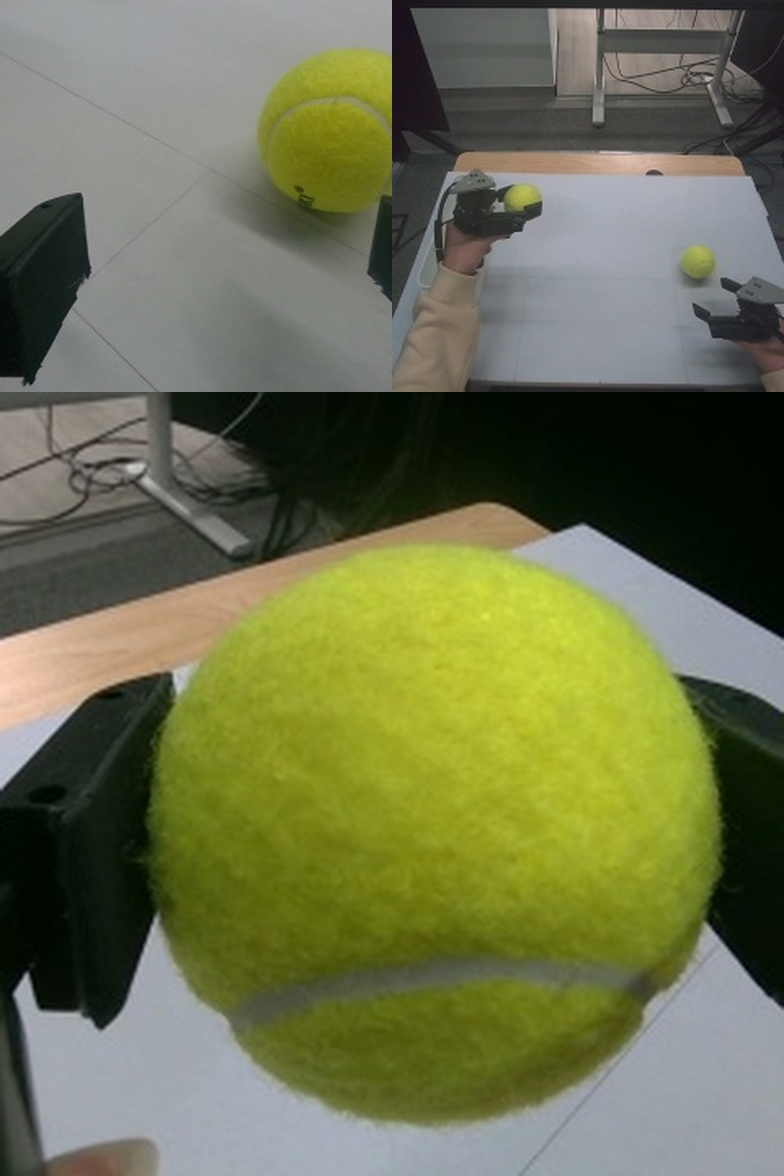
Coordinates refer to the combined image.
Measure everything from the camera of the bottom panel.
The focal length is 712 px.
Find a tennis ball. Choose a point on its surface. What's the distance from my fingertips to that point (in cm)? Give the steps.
Where the fingertips would meet: at (399, 753), depth ≈ 10.8 cm
Tennis ball: at (439, 828), depth ≈ 5.2 cm
Forward = object depth - fingertip depth = 5.2 - 10.8 = -5.6 cm
Right of the fingertips ≈ 0.0 cm
Down from the fingertips ≈ 0.8 cm
Straight-line distance = sqrt(forward^2 + right^2 + down^2) = sqrt((-5.6)^2 + 0.0^2 + 0.8^2) = 5.7 cm
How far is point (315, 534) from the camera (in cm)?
202.7
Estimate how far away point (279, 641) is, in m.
0.061
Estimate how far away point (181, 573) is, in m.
1.780
